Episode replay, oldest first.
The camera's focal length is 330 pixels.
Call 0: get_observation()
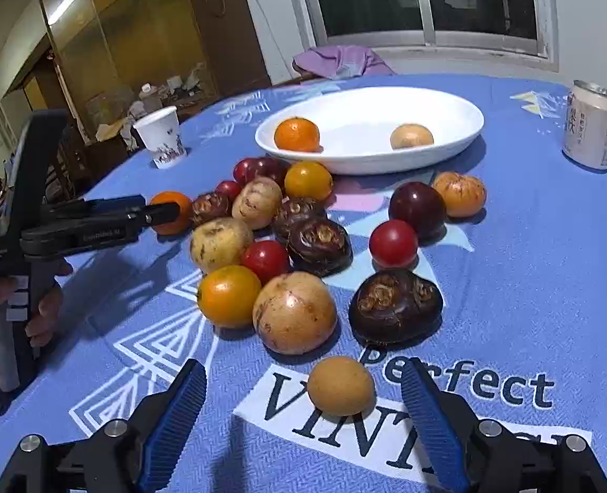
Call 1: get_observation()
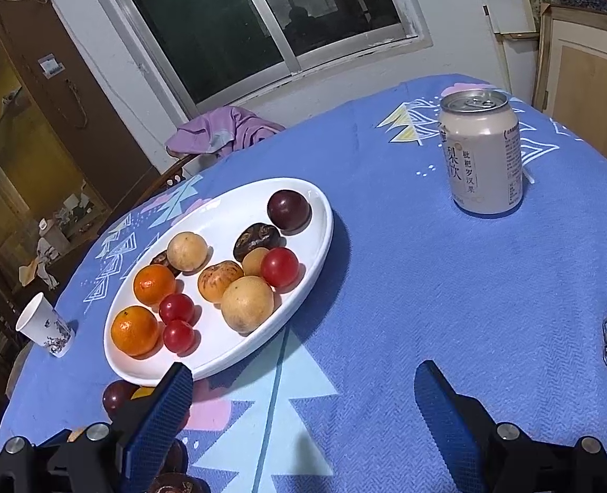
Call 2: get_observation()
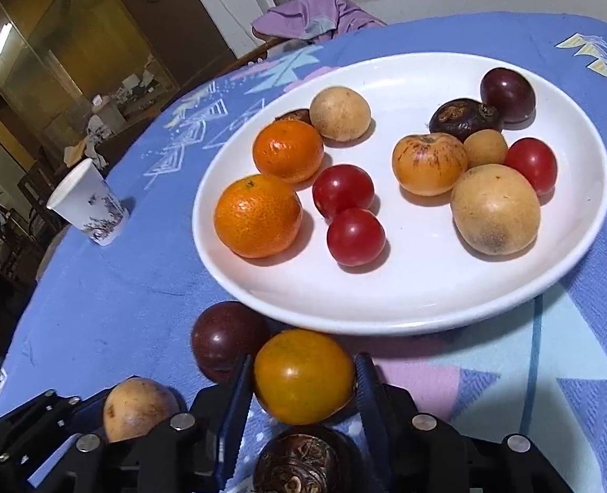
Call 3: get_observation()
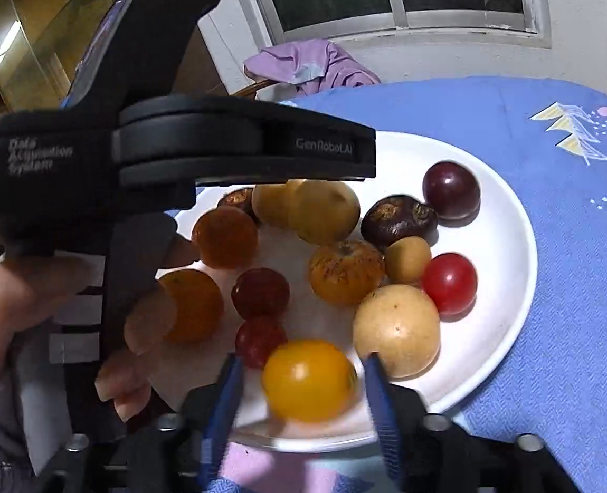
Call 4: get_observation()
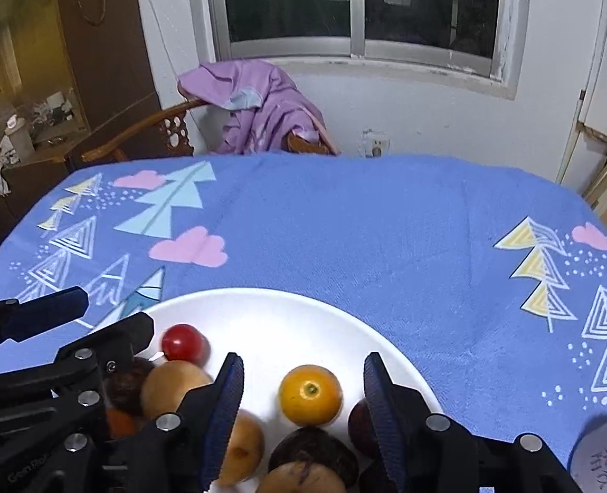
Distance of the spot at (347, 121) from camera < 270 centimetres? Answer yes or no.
Yes.
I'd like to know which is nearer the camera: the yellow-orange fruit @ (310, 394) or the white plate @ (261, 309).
The yellow-orange fruit.
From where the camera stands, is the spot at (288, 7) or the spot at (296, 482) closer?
The spot at (296, 482).
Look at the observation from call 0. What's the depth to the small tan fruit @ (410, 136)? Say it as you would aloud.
Twenty-seven centimetres.
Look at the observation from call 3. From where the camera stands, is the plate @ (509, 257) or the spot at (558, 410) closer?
The spot at (558, 410).
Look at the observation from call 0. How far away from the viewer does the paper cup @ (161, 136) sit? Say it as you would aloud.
Forty-four centimetres.
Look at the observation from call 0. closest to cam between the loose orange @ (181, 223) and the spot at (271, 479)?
The spot at (271, 479).
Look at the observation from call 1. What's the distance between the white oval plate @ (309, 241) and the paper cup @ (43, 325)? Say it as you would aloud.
Thirty-nine centimetres.
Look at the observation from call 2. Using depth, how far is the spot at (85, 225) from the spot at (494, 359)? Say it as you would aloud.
Thirty-seven centimetres.
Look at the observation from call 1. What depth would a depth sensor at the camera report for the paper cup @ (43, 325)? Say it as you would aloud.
Thirty-four centimetres.
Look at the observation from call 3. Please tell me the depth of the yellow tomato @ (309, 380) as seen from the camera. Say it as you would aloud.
Eleven centimetres.
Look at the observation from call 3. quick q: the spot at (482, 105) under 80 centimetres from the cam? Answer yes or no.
Yes.
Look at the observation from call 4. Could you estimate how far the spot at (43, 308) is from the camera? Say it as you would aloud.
Thirteen centimetres.
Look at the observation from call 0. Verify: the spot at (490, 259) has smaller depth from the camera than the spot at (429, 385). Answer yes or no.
No.
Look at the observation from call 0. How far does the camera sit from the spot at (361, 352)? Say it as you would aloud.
Sixteen centimetres.
